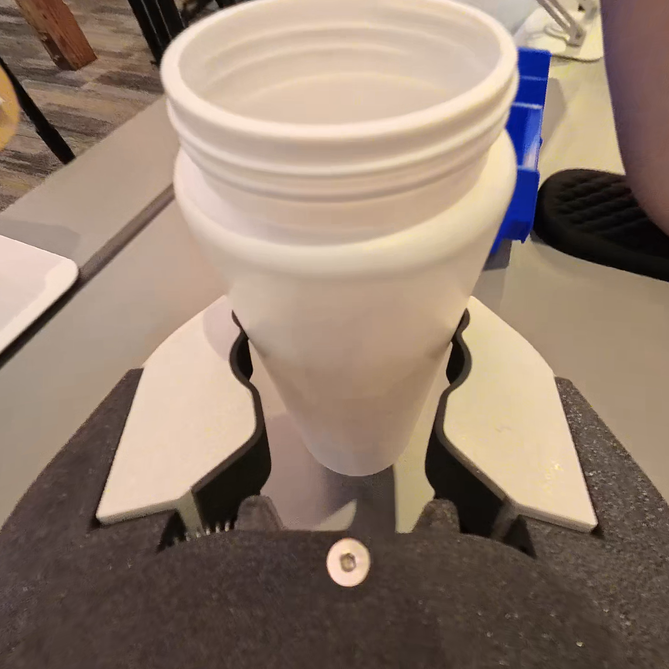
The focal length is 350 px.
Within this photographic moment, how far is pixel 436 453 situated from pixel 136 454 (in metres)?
0.059

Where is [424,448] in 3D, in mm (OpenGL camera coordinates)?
(64, -79, -251)

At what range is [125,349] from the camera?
0.312 metres

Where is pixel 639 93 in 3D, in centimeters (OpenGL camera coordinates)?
(22.2, 17.6, -23.5)

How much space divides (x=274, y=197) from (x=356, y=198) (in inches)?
0.46

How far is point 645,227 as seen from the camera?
314 mm

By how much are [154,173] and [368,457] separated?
455 millimetres

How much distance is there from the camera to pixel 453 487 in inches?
2.82

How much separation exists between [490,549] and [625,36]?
1.103 ft

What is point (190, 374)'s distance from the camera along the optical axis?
89mm

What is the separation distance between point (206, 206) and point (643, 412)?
32.4 cm

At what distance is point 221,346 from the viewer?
9.8cm

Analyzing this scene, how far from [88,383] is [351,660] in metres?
0.324

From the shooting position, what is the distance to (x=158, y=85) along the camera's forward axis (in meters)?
2.112

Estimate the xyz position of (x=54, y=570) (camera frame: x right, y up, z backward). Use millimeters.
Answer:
(-40, -34, -55)

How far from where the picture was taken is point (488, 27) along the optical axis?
57 mm

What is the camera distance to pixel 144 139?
485 millimetres

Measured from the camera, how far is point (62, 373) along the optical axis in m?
0.305
